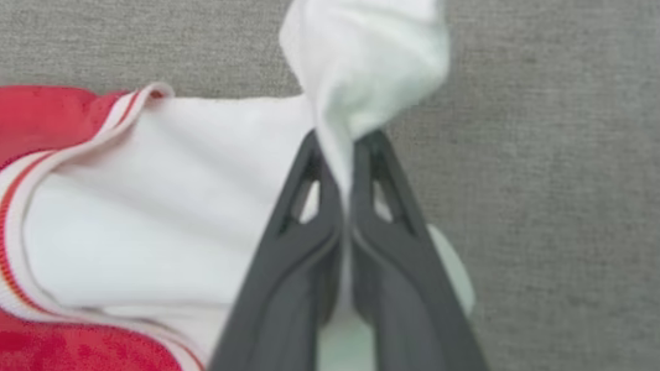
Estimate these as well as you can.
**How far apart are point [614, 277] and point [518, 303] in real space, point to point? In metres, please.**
My estimate is 0.027 metres.

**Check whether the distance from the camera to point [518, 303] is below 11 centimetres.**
Nope

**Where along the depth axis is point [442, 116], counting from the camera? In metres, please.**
Around 0.182 metres.

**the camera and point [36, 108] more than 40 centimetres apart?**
Nope

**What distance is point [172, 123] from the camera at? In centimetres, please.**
Around 16.7 centimetres.

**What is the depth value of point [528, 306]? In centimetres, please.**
Close to 17.3 centimetres.

